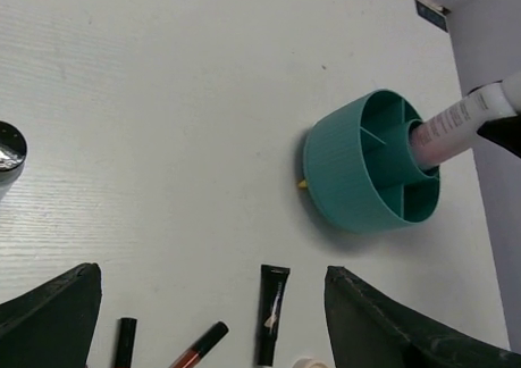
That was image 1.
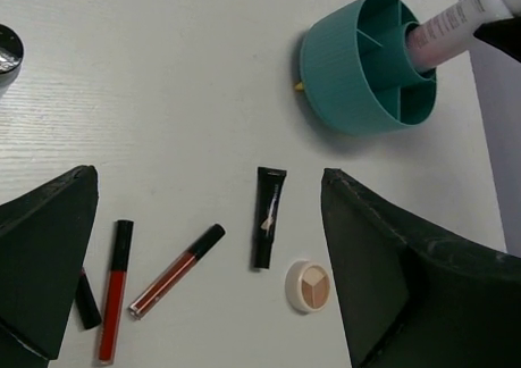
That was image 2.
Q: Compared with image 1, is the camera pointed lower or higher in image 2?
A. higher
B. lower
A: B. lower
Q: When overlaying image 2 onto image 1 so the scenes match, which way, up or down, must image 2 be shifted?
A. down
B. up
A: A. down
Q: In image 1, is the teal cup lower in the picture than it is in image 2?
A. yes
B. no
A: A. yes
